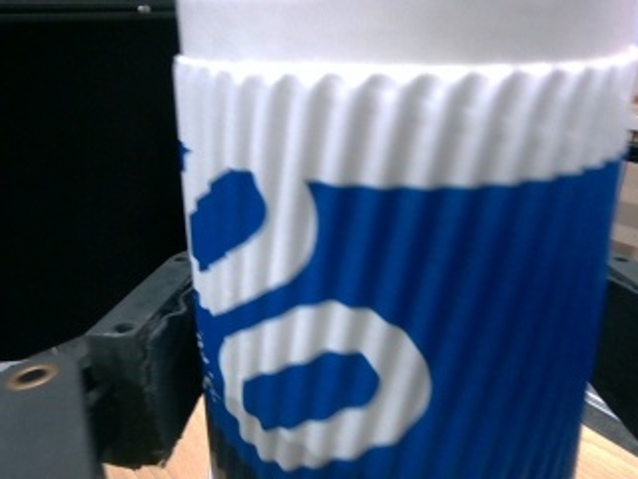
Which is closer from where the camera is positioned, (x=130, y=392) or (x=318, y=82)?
(x=318, y=82)

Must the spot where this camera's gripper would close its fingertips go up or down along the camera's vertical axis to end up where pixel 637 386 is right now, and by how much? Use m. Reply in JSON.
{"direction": "down", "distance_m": 0.018}

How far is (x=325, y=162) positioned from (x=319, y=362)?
24mm

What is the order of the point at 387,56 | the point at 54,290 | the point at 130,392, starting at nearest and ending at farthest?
1. the point at 387,56
2. the point at 130,392
3. the point at 54,290

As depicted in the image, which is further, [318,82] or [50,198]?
[50,198]

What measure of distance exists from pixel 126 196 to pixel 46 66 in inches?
13.57

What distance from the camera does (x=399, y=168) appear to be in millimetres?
43

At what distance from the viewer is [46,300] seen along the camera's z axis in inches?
46.68

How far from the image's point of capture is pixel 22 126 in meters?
1.030

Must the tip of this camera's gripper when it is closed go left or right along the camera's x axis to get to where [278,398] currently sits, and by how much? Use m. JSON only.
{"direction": "left", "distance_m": 0.024}

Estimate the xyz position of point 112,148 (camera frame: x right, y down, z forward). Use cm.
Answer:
(-52.2, -23.2, 114.9)

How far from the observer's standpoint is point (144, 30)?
3.586 feet

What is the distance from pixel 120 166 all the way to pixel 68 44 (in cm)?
29.6

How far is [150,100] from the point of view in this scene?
3.803 feet

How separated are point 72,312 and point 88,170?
393mm

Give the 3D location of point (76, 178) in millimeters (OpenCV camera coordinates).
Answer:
(-599, -152, 1128)

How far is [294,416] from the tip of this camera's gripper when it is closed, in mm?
62

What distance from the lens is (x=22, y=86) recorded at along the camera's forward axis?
3.296ft

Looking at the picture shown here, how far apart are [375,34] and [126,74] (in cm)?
123.0

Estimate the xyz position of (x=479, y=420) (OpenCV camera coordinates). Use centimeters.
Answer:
(2.0, 2.2, 5.2)

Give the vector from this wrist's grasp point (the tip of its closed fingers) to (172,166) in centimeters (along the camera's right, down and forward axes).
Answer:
(-42.6, -21.1, 114.2)

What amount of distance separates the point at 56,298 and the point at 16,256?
0.485 feet

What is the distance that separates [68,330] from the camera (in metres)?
1.242

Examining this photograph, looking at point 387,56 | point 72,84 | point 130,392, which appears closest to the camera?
point 387,56

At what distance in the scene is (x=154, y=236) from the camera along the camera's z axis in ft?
4.235

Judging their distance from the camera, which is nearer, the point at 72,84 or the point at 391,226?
the point at 391,226

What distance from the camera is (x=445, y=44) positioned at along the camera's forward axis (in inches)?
1.58
